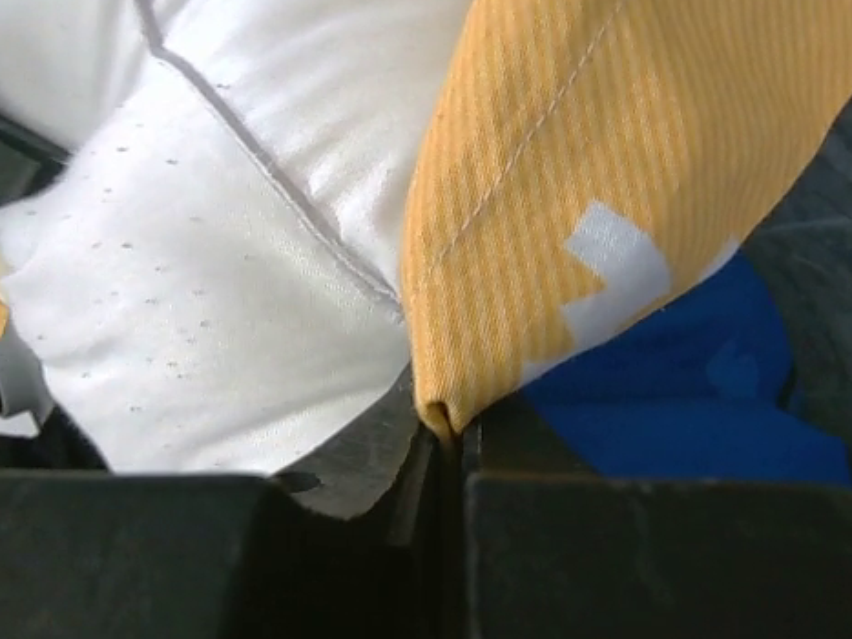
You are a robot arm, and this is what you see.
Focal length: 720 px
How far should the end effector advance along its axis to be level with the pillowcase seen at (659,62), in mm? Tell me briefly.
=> 14 mm along the approach axis.
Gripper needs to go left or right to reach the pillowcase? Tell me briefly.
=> Should be right.
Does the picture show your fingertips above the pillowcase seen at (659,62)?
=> No.
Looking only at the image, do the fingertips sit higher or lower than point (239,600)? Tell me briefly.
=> The fingertips are higher in the image.
